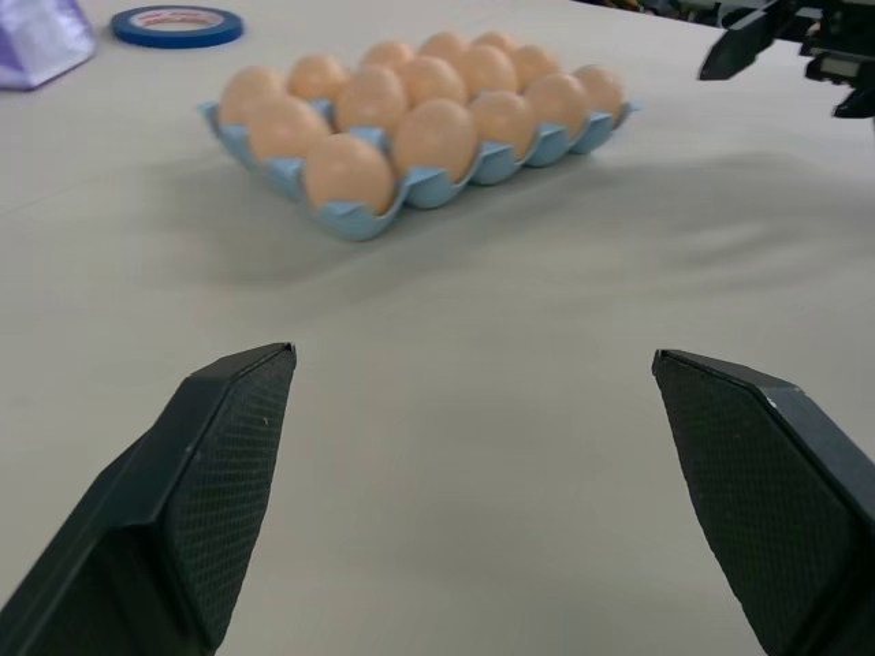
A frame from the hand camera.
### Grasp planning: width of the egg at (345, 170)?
4.0 centimetres.

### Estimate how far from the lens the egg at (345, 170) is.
24.0 centimetres.

